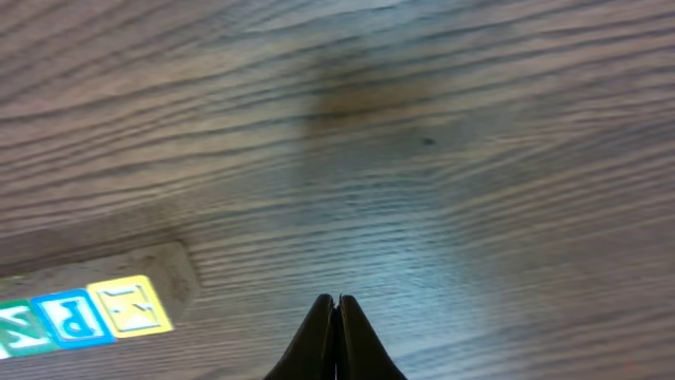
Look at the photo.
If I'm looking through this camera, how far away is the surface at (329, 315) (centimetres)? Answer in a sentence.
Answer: The depth of the surface at (329, 315) is 8.0 centimetres.
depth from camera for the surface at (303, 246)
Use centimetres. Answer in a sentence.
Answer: In this image, the depth of the surface at (303, 246) is roughly 16.4 centimetres.
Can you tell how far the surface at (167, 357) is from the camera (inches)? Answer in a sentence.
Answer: The surface at (167, 357) appears at a camera distance of 7.7 inches.
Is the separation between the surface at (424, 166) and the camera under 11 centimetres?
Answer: no
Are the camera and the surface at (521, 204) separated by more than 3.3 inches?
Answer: yes
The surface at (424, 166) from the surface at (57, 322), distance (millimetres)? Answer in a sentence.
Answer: The distance of the surface at (424, 166) from the surface at (57, 322) is about 178 millimetres.
